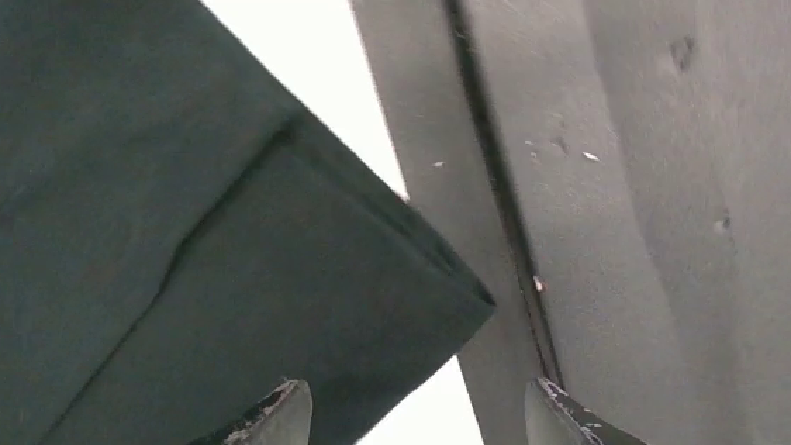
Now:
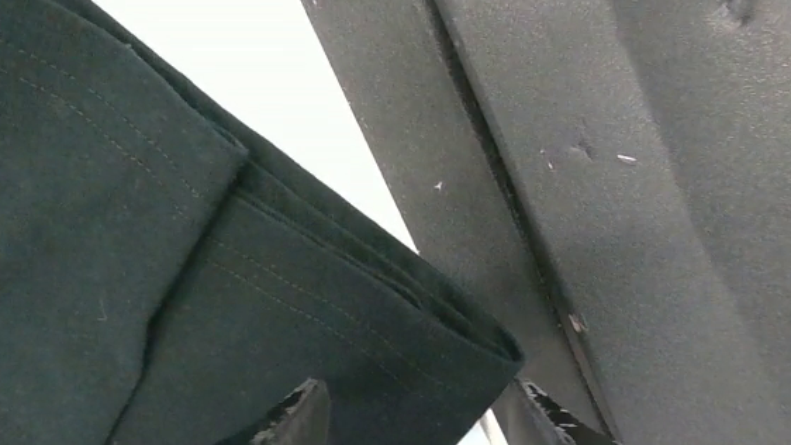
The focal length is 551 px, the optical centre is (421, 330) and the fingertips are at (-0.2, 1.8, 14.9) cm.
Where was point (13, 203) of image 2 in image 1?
[70, 126]
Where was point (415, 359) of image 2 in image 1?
[407, 299]
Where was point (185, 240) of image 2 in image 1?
[226, 176]
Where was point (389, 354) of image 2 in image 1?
[385, 292]
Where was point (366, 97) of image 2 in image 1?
[390, 84]
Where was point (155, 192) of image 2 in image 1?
[208, 131]
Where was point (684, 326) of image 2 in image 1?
[620, 292]
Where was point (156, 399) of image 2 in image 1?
[169, 317]
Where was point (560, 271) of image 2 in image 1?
[531, 239]
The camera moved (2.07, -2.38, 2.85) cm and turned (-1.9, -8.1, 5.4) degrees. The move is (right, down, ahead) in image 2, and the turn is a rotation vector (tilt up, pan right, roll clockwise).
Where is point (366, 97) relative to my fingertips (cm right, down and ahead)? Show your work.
Match in image 1: (390, 84)
Lens distortion: small
Without the rotation = (390, 84) rotated by (1.9, 8.1, -5.4) degrees = (444, 62)
Shift in x = 444 - 366 = 78 px
Pixels from centre = 444 - 421 = 23 px
Depth = (focal length * move right - pixels from centre * move ahead) / shift = (551 * 2.07 - 23 * 2.85) / 78 = (1140.57 - 65.55) / 78 = 1075.02 / 78 = 13.8 cm
Right of the camera = (x - centre x) * depth / focal length = (366 - 421) * 13.8 / 551 = -1.4 cm
Down from the camera = (y - centre y) * depth / focal length = (97 - 330) * 13.8 / 551 = -5.8 cm
From the fingertips = (right, down, depth) - fingertips = (-1.4, -5.8, 13.8) - (-0.2, 1.8, 14.9) = (-1.2, -7.6, -1.1) cm
Would the fingertips close on that exact spot? no
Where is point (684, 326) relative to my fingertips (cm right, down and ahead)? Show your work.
Match in image 1: (620, 292)
Lens distortion: small
Without the rotation = (620, 292) rotated by (1.9, 8.1, -5.4) degrees = (708, 247)
Shift in y = 247 - 326 = -79 px
Pixels from centre = 247 - 330 = -83 px
Depth = (focal length * move down - pixels from centre * move ahead) / shift = (551 * (-2.38) - (-83) * 2.85) / (-79) = (-1311.38 - (-236.55)) / (-79) = -1074.83 / (-79) = 13.6 cm
Right of the camera = (x - centre x) * depth / focal length = (684 - 421) * 13.6 / 551 = 6.5 cm
Down from the camera = (y - centre y) * depth / focal length = (326 - 330) * 13.6 / 551 = -0.1 cm
From the fingertips = (right, down, depth) - fingertips = (6.5, -0.1, 13.6) - (-0.2, 1.8, 14.9) = (6.7, -1.9, -1.3) cm
Would the fingertips close on that exact spot? no
